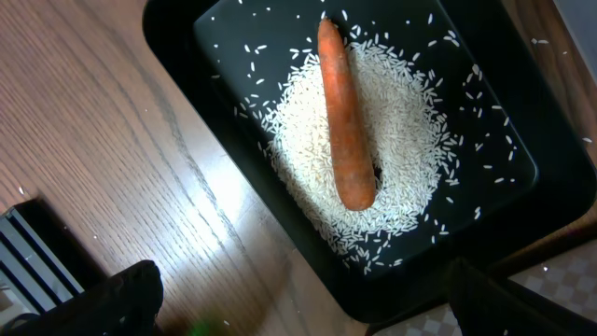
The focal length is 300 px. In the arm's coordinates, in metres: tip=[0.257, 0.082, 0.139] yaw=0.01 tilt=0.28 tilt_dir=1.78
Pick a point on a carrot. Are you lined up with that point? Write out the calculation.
Carrot: at (351, 159)
Where the gripper would land: (309, 177)
Gap right in the picture ≈ 0.028 m
Gap up in the picture ≈ 0.019 m
Picture right, in the arm's axes = (cos(yaw), sin(yaw)) = (cos(0.01), sin(0.01)) = (1.000, 0.010)
Picture up, in the arm's axes = (-sin(yaw), cos(yaw)) = (-0.010, 1.000)
Move = gap right × picture right + gap up × picture up = 0.028 × (1.000, 0.010) + 0.019 × (-0.010, 1.000) = (0.028, 0.019) m
New position = tip + move = (0.257, 0.082) + (0.028, 0.019) = (0.285, 0.101) m
Distance to move = √(0.028² + 0.019²) = 0.034 m
Lined up (within 0.02 m)? 0.034 ≥ 0.02, so no
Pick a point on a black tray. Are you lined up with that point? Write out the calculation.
Black tray: at (542, 202)
Where the gripper would land: (309, 177)
Gap right in the picture ≈ 0.169 m
Gap up in the picture ≈ -0.011 m
Picture right, in the arm's axes = (cos(yaw), sin(yaw)) = (cos(0.01), sin(0.01)) = (1.000, 0.010)
Picture up, in the arm's axes = (-sin(yaw), cos(yaw)) = (-0.010, 1.000)
Move = gap right × picture right + gap up × picture up = 0.169 × (1.000, 0.010) + (-0.011) × (-0.010, 1.000) = (0.169, -0.009) m
New position = tip + move = (0.257, 0.082) + (0.169, -0.009) = (0.426, 0.073) m
Distance to move = √(0.169² + (-0.009)²) = 0.169 m
Lined up (within 0.02 m)? 0.169 ≥ 0.02, so no
